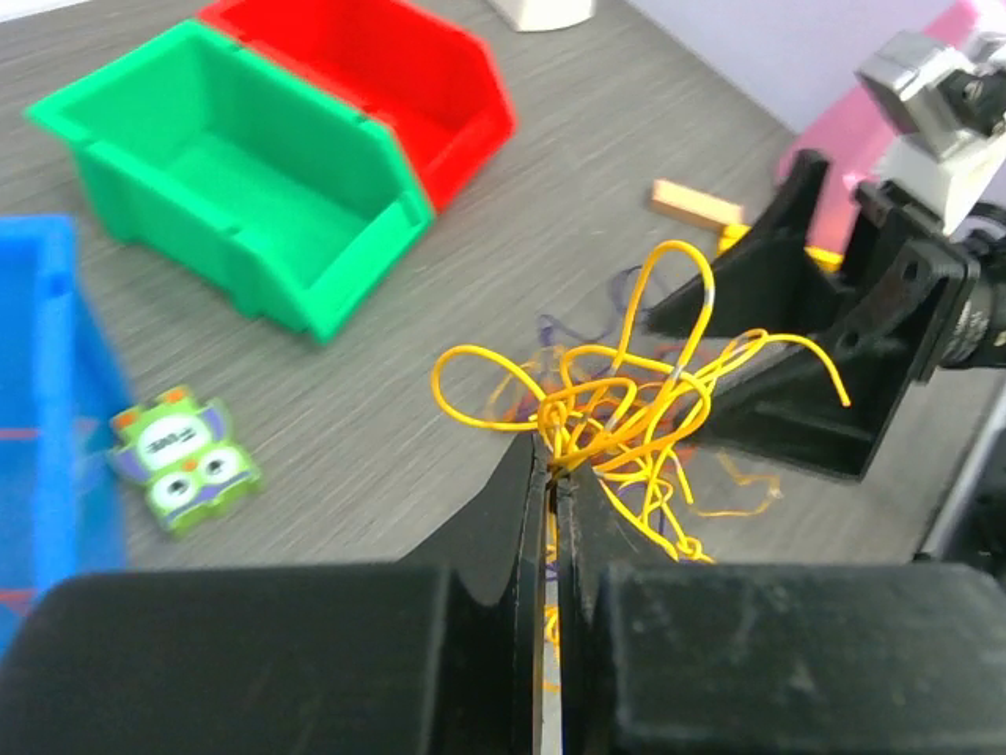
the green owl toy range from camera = 34.1 centimeters
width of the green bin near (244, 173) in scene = 13.0 centimeters
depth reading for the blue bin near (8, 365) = 33.3 centimeters
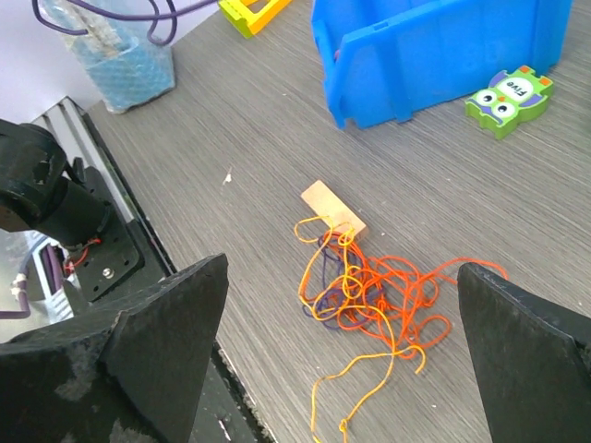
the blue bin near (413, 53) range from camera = 34.5 centimeters
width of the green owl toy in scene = 6.8 centimeters
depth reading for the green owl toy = 36.0 centimeters
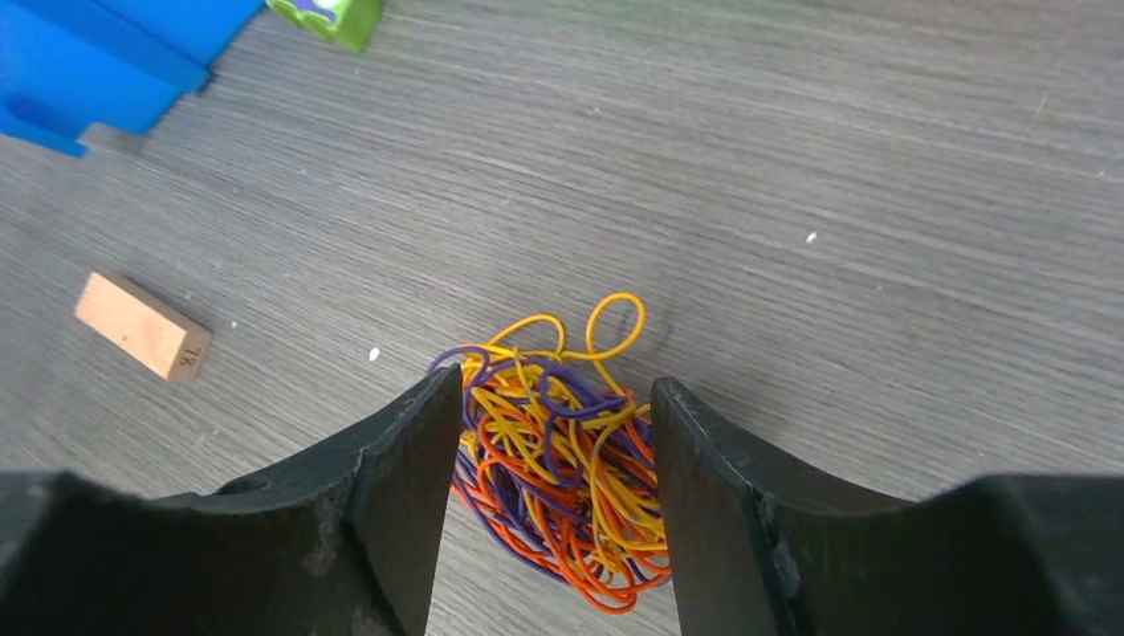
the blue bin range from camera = 25.9 centimeters
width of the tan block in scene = 2.8 centimeters
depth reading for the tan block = 27.0 centimeters
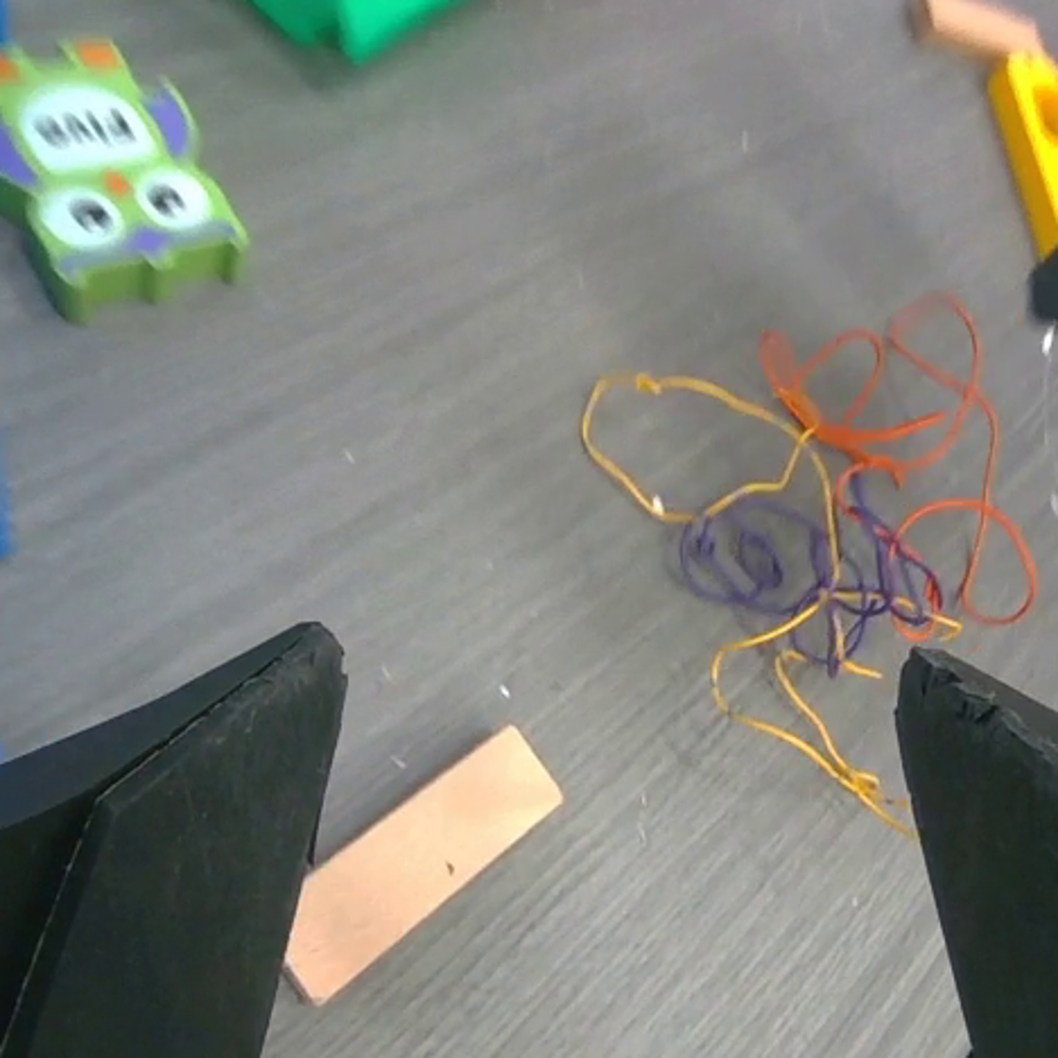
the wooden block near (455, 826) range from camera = 23.6 centimeters
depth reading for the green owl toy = 24.9 centimeters
